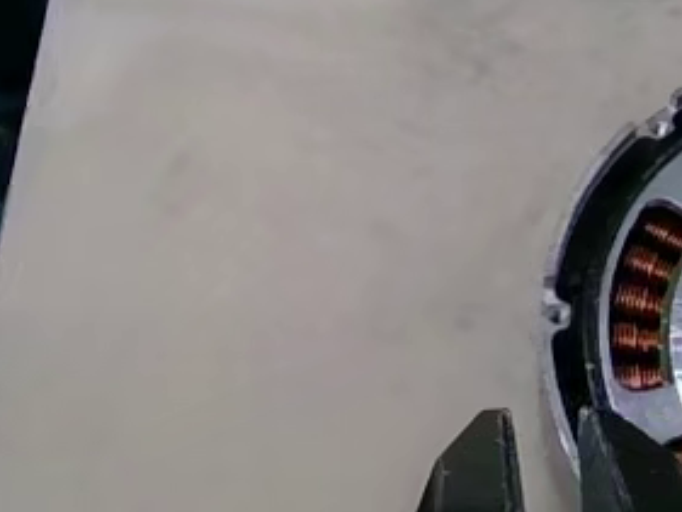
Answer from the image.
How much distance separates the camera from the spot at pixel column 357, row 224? about 167 millimetres
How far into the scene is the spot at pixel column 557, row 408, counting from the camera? about 125 millimetres
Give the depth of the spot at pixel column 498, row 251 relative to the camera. about 160 millimetres
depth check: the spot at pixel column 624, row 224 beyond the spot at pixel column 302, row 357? no
